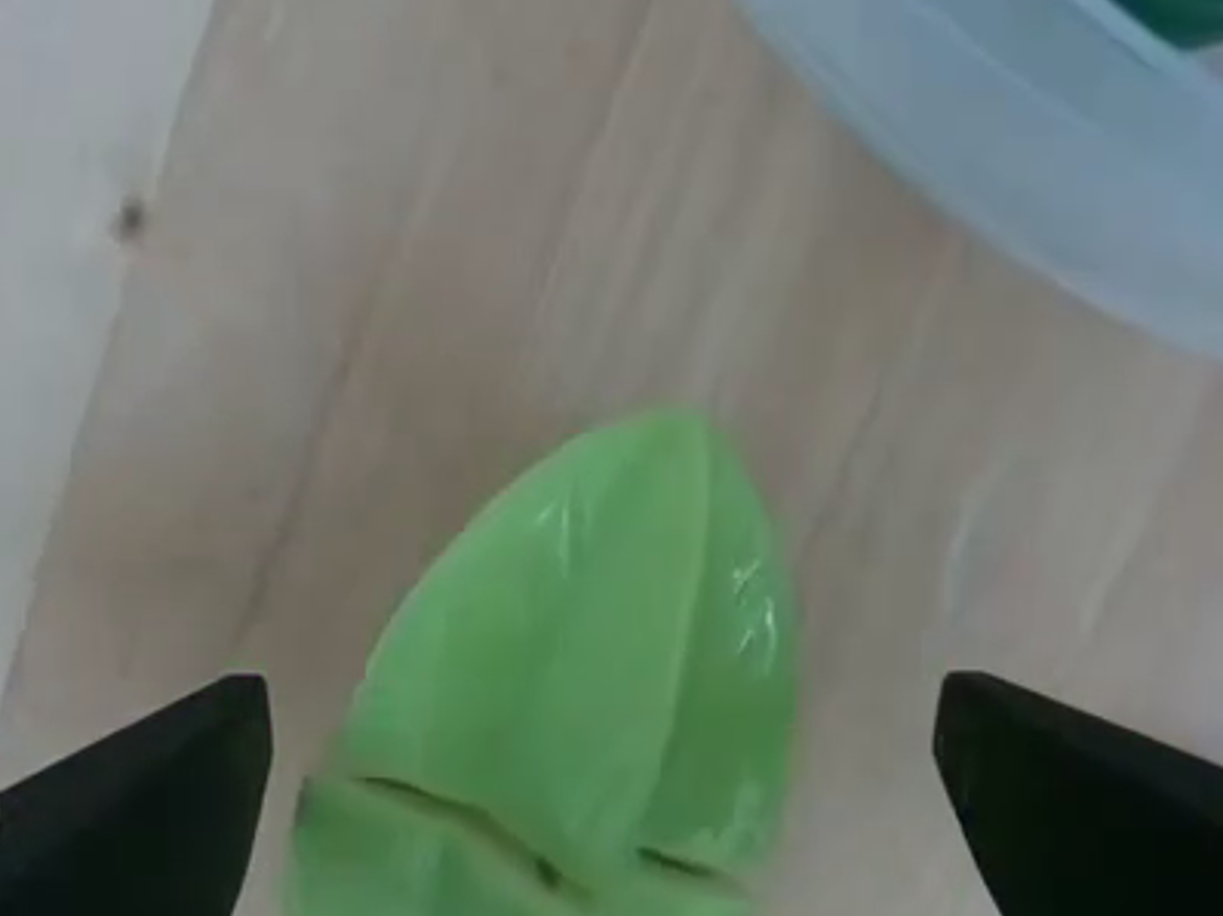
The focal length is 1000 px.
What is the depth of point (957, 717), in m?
0.104
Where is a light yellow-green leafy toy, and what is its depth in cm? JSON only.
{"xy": [536, 822], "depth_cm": 10.3}
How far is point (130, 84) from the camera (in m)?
0.114
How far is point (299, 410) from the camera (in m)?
0.124
